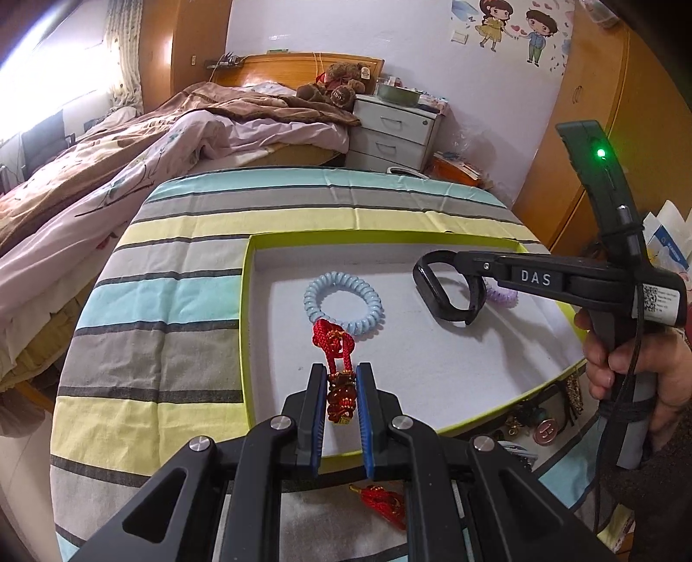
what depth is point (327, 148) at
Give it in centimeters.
103.1

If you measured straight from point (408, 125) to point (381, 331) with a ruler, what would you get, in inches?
47.5

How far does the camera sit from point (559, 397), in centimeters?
16.0

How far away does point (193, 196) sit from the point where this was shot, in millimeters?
271

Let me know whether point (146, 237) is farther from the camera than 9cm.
yes

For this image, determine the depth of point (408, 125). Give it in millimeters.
1003

